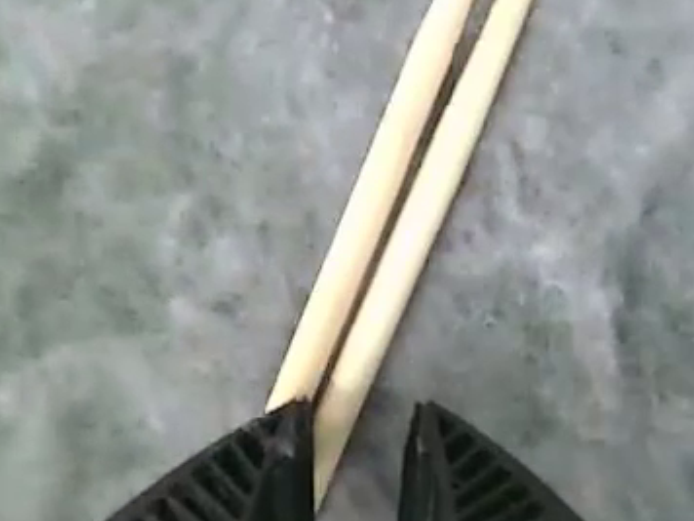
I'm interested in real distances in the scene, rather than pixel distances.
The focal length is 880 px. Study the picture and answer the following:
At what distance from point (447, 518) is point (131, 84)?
7.9 centimetres

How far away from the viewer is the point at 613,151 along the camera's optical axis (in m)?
0.120

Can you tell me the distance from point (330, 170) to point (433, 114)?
17 millimetres

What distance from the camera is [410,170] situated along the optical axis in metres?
0.126

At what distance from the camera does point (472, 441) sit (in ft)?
0.372

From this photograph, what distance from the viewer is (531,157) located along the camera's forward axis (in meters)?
0.122

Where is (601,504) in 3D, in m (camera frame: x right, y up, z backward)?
(0.035, -0.034, -0.119)

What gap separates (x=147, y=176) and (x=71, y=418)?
1.51 inches

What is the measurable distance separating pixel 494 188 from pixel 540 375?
2.7 centimetres

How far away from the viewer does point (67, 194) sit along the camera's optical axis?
13.6cm

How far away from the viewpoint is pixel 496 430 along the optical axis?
4.81 inches

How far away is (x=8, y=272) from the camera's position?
0.137m

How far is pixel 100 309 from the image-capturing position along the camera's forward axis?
13.4 cm

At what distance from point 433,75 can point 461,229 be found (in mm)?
22

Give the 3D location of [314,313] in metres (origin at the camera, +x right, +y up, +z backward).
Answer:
(-0.005, -0.007, -0.125)

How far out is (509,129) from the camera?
122 mm

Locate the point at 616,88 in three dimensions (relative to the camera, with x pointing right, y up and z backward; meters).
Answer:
(0.037, 0.023, -0.120)

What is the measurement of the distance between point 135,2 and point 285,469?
2.88 inches
